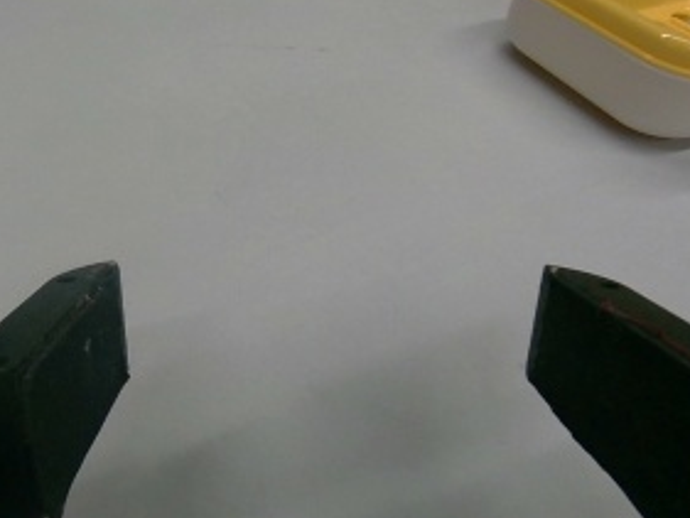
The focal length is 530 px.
From where the picture was taken, the surface at (246, 467) is about 15 centimetres away.
From where the picture was taken, the surface at (664, 177) is about 26 centimetres away.
From where the picture was taken, the surface at (352, 131) is about 26 centimetres away.
From where the picture was taken, the surface at (286, 222) is about 21 centimetres away.
